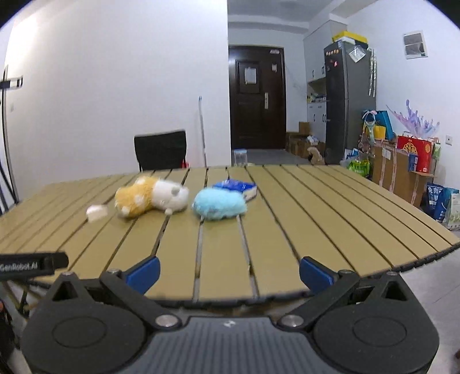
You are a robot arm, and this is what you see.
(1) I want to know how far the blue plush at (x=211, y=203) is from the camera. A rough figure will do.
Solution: I'd say 13 in.
